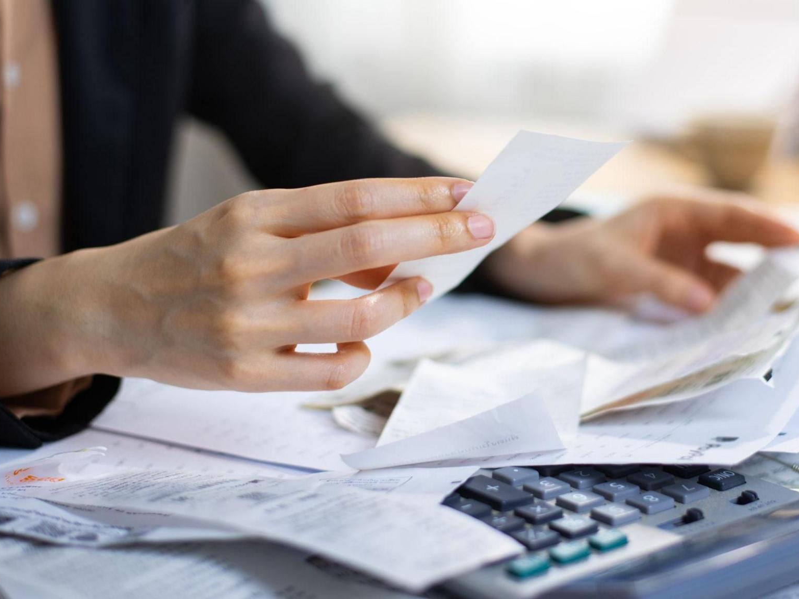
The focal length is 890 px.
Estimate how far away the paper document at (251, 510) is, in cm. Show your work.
Edges: (38, 484), (472, 570)
Physical size ≈ 17.4 cm
Apparent size = √((472 - 38)² + (570 - 484)²) = 442 px
Depth = focal length · physical size / apparent size = 890 · 17.4 / 442 = 35.0 cm
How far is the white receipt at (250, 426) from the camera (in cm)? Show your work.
Edges: (112, 401), (374, 442)
Physical size ≈ 15.7 cm
Apparent size = √((374 - 112)² + (442 - 401)²) = 265 px
Depth = focal length · physical size / apparent size = 890 · 15.7 / 265 = 52.7 cm
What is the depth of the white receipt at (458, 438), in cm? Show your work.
Edges: (341, 457), (556, 430)
Physical size ≈ 10.7 cm
Apparent size = √((556 - 341)² + (457 - 430)²) = 217 px
Depth = focal length · physical size / apparent size = 890 · 10.7 / 217 = 43.9 cm
